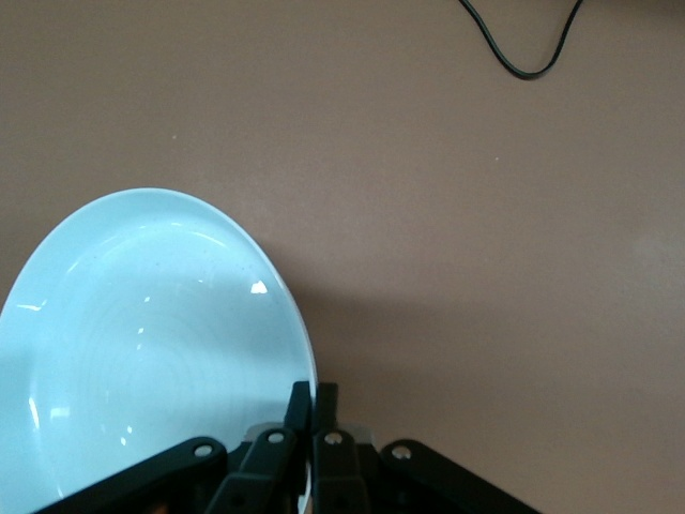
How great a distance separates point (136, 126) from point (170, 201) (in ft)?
0.526

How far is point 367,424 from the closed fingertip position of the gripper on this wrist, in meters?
0.165

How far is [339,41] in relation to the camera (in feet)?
1.016

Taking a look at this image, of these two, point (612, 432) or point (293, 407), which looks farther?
point (612, 432)

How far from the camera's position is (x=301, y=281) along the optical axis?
307mm

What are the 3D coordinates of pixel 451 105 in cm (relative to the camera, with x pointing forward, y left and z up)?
(31.8, -8.2, 11.8)

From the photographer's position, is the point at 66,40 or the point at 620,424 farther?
the point at 620,424

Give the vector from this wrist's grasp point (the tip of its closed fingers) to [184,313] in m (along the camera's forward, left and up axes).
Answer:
(0.022, 0.061, 0.035)

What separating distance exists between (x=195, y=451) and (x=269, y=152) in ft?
0.771

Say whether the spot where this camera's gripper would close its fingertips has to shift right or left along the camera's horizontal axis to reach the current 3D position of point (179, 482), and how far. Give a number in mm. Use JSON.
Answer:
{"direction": "left", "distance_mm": 29}

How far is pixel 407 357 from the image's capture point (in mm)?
316

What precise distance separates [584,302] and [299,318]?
0.265 metres

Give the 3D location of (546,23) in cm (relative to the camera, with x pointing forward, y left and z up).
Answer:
(32.5, -16.0, 18.7)

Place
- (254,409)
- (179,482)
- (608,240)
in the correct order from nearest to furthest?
(179,482) → (254,409) → (608,240)

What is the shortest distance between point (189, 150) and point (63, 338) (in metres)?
0.158

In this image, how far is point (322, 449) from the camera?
4.44 inches

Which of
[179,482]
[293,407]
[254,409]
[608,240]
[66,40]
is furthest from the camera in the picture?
[608,240]

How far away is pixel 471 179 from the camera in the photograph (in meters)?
0.320

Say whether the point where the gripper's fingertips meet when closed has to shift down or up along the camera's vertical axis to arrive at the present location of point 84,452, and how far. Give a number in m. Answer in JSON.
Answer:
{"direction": "down", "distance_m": 0.030}

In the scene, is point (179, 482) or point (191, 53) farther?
point (191, 53)

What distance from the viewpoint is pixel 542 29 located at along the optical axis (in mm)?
325

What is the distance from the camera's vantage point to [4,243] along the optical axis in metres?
0.288

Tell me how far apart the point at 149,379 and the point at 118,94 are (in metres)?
0.216

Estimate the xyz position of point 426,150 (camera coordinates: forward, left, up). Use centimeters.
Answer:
(31.6, -6.2, 8.3)

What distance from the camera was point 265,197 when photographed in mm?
305

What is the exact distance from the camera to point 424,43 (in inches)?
12.44

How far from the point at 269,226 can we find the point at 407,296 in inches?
4.56
